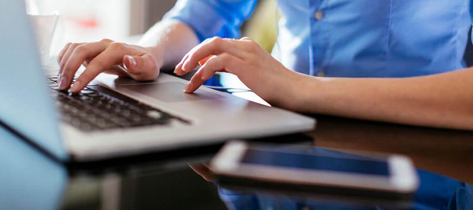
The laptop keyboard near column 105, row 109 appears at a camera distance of 72.5 cm.
